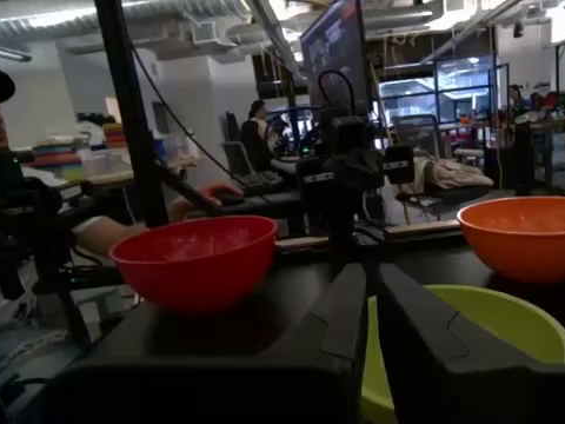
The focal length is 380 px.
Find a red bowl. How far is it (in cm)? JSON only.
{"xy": [193, 264], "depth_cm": 47.8}
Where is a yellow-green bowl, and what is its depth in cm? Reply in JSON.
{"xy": [507, 316], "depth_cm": 34.9}
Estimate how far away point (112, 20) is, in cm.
64.5
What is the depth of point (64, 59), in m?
3.622
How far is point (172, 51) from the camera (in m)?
4.560
